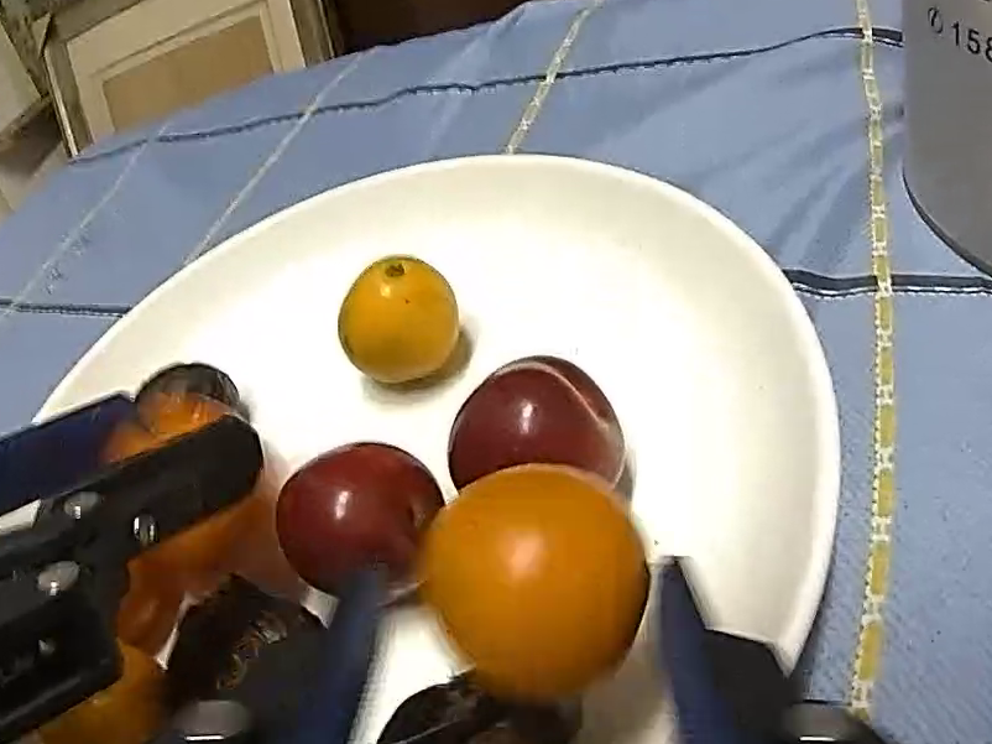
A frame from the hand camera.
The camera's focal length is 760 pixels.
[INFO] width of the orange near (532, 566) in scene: 3.2 centimeters
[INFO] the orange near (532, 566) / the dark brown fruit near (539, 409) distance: 5.9 centimeters
